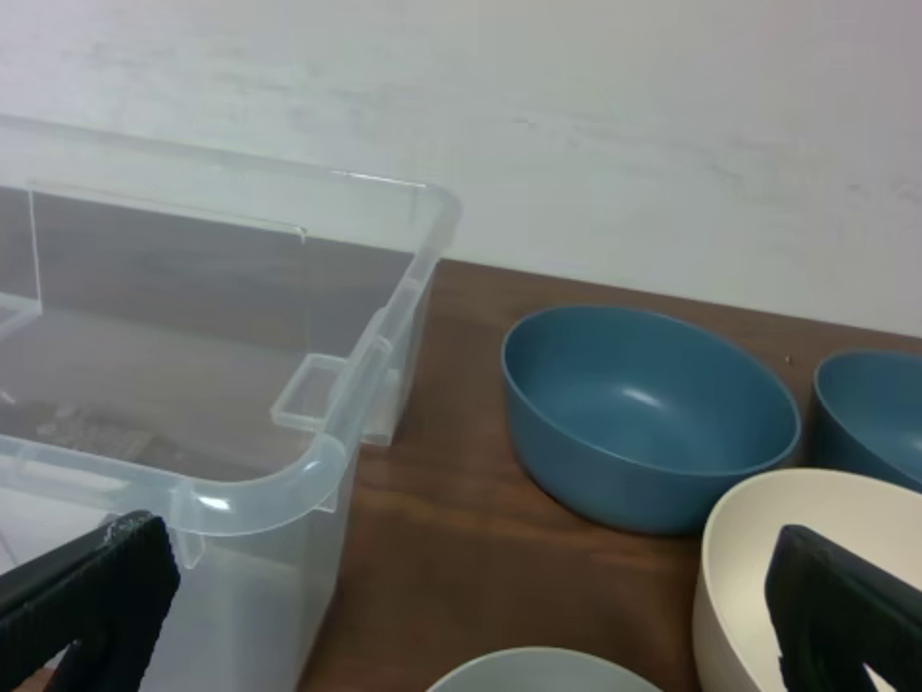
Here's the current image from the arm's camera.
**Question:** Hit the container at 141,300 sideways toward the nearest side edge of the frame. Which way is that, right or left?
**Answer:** left

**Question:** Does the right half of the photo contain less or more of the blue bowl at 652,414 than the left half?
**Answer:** more

